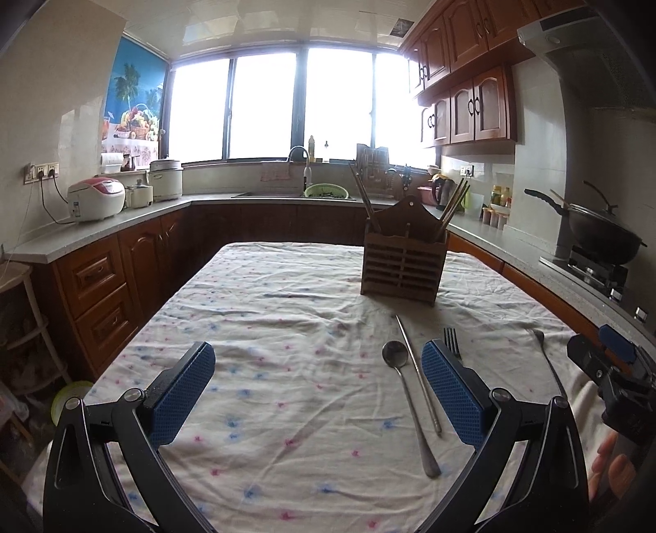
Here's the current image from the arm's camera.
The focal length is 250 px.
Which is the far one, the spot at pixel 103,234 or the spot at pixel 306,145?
spot at pixel 306,145
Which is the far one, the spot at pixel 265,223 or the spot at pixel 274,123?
spot at pixel 274,123
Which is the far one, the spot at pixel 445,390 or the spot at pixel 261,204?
spot at pixel 261,204
